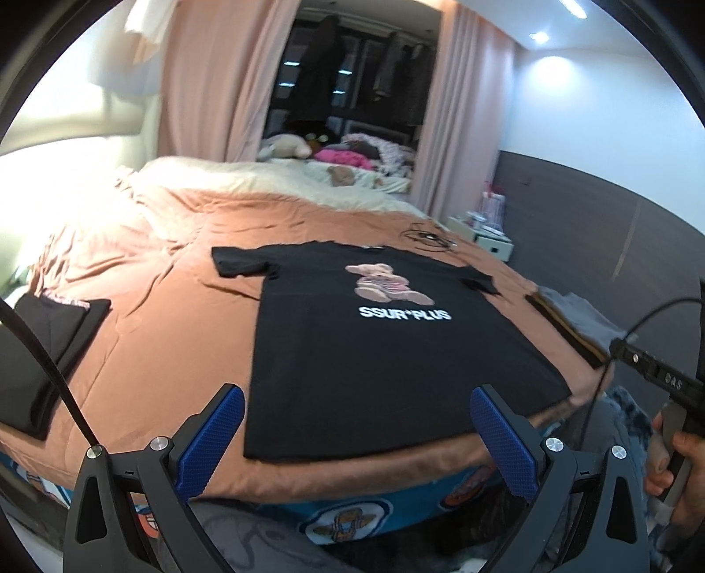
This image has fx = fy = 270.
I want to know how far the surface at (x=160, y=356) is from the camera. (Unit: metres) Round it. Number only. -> 0.3
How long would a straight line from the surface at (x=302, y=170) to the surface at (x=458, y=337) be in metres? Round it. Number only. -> 1.5
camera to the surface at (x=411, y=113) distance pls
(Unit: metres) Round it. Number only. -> 1.8
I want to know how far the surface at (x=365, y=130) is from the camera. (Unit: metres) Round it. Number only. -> 2.2
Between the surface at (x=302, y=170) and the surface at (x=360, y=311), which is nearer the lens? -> surface at (x=360, y=311)
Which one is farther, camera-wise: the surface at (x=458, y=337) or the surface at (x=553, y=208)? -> surface at (x=553, y=208)
